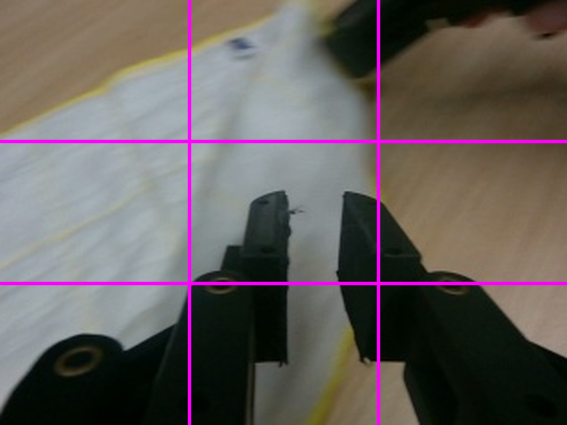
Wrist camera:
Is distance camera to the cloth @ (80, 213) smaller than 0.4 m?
yes
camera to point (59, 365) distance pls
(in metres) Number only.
0.054
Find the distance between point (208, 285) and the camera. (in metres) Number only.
0.070
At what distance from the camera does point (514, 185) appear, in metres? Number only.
0.178
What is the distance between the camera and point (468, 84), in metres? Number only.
0.213
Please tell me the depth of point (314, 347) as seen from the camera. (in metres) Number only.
0.148
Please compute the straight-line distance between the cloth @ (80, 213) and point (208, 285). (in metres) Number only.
0.149
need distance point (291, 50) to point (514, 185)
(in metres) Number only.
0.149
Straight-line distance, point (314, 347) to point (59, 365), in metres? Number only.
0.108
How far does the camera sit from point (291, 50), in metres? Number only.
0.241
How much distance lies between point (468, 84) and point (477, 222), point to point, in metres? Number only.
0.089
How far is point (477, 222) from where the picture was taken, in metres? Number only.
0.170
